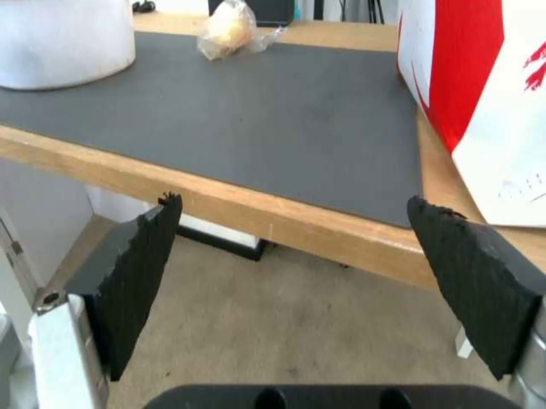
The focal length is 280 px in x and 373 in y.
The distance from the camera to point (141, 343) is 1.019 meters.
Point (200, 134) has a depth from the camera of 0.305 meters.
Between point (197, 292) and point (18, 130), the more distant from the lens is point (197, 292).
Seen from the camera, point (395, 192) lies at a depth of 0.233 meters.
Point (275, 346) lies at roughly 1.001 meters from the camera.
Measured point to point, point (200, 134) and point (197, 292) are 0.947 meters apart.
The camera sees point (44, 234) at a depth of 1.147 meters.
